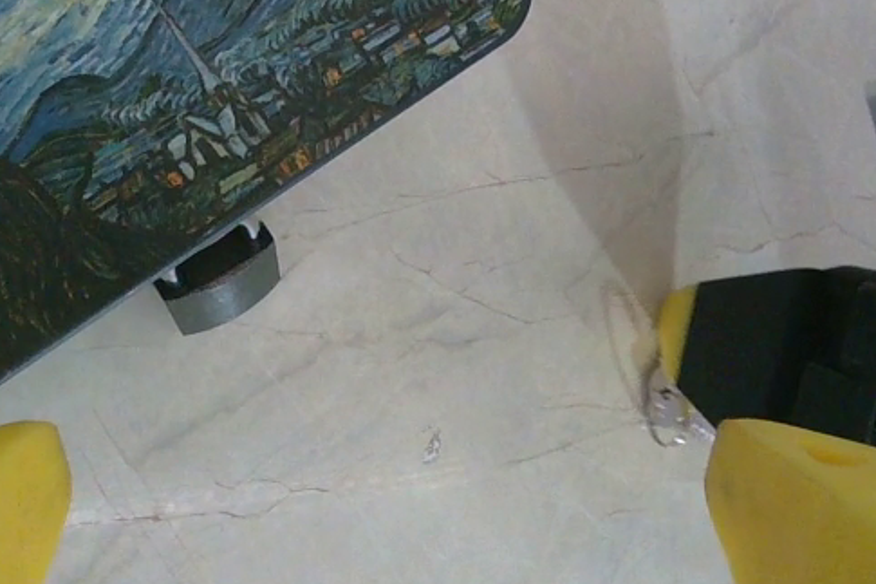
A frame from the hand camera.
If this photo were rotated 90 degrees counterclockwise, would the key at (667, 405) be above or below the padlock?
above
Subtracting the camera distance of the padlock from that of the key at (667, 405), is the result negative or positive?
positive
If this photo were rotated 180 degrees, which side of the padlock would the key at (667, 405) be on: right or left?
left
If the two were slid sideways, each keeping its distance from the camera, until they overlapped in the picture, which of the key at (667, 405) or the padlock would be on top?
the padlock
